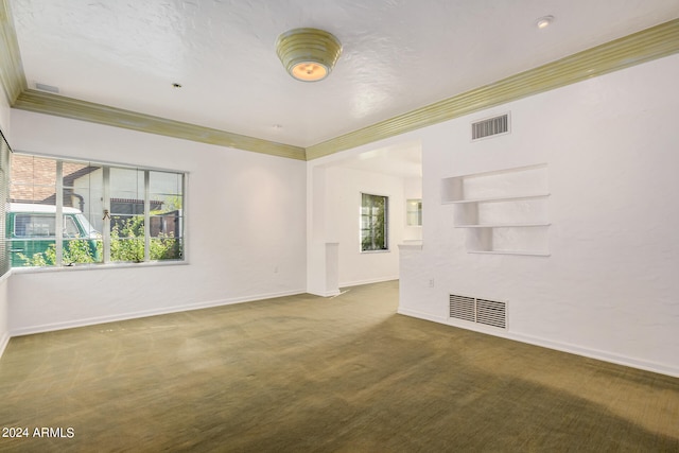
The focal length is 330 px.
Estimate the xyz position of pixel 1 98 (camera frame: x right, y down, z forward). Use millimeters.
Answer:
(-3487, -1325, 3438)

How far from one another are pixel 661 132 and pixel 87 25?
504cm

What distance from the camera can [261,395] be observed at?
2531mm

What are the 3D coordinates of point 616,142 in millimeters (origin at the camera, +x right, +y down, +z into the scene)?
(2619, -791, 3145)

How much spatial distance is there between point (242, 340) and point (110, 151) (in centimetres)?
329

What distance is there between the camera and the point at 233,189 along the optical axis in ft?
19.3

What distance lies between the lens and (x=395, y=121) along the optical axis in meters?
5.09

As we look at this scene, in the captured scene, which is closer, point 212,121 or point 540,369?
point 540,369

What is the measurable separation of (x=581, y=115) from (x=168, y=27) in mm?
3990

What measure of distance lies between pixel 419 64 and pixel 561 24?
1.24m

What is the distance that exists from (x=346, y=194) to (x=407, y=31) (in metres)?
5.09

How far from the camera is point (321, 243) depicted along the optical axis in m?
6.52

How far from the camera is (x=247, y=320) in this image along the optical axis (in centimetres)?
467

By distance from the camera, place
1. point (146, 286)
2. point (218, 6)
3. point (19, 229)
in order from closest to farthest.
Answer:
point (218, 6)
point (19, 229)
point (146, 286)

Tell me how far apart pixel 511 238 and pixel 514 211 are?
318mm

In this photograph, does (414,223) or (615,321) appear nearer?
(615,321)

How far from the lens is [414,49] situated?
3209 mm

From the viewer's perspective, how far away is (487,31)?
9.64 ft

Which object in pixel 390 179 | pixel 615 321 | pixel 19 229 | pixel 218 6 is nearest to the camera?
pixel 218 6

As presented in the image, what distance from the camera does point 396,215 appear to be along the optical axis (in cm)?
905

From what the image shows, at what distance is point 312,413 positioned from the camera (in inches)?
89.4

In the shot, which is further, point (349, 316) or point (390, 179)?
point (390, 179)

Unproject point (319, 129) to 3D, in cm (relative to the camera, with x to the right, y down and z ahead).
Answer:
(-33, -164, 568)
